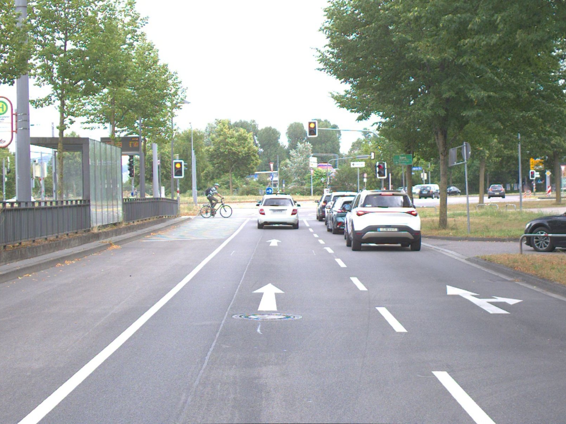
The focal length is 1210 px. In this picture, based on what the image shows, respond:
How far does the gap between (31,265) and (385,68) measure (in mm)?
23167

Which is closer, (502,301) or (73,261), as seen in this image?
(502,301)

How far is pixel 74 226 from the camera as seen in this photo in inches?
1203

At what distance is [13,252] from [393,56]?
23.0 meters

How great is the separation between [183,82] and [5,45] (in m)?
28.6

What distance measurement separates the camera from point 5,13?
24.6m

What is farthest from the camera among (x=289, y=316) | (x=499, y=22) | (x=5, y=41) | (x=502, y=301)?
(x=5, y=41)

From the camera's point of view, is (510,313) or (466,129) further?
(466,129)

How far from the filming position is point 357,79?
45160mm

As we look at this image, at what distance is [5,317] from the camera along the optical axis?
1492cm

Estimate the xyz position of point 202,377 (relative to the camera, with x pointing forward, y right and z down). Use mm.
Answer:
(10018, -662, 1357)

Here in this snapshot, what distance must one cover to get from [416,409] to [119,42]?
2656 centimetres

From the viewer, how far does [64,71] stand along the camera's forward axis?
32816 millimetres

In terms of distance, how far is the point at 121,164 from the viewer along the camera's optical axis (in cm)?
3944

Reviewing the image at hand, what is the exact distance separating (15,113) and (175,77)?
24.5 m

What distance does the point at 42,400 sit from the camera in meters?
8.98

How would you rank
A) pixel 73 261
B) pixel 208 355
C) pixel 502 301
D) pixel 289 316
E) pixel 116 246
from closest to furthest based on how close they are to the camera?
pixel 208 355
pixel 289 316
pixel 502 301
pixel 73 261
pixel 116 246

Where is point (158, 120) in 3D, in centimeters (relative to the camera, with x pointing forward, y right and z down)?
(5177, -533, -388)

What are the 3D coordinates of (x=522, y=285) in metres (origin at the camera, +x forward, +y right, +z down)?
(21.04, 4.16, 1.27)

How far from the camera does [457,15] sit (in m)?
22.9

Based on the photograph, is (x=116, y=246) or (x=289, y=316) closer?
(x=289, y=316)

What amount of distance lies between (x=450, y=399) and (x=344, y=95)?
1743 inches

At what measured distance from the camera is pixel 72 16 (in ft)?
107
